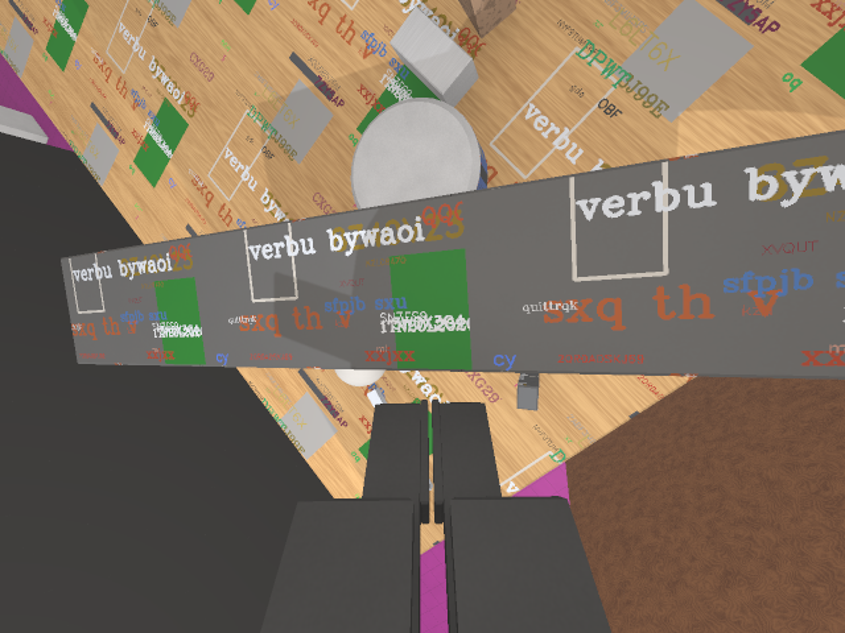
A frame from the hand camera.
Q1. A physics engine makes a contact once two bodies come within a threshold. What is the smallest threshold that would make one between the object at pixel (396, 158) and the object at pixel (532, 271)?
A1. approximately 0.005 meters

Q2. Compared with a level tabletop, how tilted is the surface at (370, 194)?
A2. approximately 0 deg

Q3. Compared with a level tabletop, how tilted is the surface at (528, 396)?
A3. approximately 0 deg

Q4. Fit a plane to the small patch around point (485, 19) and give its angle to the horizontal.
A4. approximately 90 deg

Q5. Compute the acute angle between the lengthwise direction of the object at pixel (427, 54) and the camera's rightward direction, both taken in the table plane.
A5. approximately 47 deg

